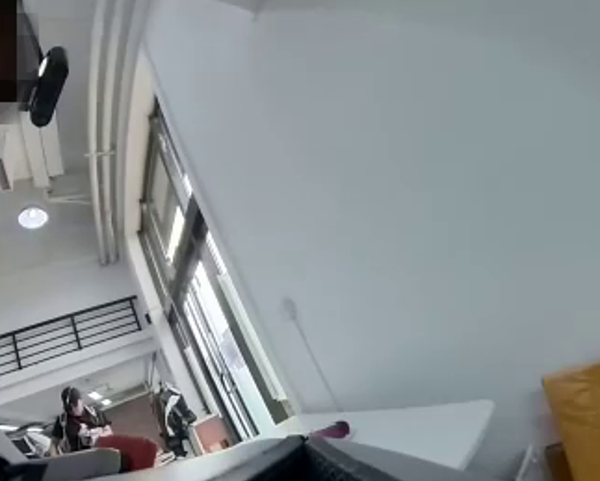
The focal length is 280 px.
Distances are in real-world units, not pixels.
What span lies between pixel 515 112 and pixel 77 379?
20.272 feet

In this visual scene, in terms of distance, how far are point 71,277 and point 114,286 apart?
0.865m

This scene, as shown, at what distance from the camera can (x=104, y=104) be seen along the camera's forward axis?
3.098 meters

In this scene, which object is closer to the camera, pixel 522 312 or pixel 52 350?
pixel 522 312

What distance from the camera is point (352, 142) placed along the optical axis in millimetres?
878

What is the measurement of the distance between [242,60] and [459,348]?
4.850 ft

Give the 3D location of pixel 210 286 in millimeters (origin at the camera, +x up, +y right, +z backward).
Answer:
(-424, -851, -2590)

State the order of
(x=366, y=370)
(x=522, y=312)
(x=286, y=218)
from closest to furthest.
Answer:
(x=522, y=312)
(x=366, y=370)
(x=286, y=218)

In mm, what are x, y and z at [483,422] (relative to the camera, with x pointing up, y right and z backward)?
(-310, 332, -378)

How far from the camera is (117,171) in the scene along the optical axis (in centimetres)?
398.2

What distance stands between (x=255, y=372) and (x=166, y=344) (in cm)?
268.2

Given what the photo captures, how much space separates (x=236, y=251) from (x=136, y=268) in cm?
406.4

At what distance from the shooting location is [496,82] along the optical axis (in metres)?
0.539

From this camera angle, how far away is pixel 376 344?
889 mm

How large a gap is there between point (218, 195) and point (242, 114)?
0.511 meters

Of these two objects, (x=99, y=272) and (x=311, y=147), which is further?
(x=99, y=272)

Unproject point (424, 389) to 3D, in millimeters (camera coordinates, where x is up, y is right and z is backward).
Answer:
(-449, 391, -746)

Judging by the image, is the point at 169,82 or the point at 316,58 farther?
the point at 169,82

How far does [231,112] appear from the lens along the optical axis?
1409 mm

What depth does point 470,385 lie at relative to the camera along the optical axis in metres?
0.630

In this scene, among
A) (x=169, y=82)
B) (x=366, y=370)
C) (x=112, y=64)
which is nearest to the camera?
(x=366, y=370)

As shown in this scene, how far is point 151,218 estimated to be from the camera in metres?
4.366

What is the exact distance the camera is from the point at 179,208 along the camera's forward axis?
10.317ft
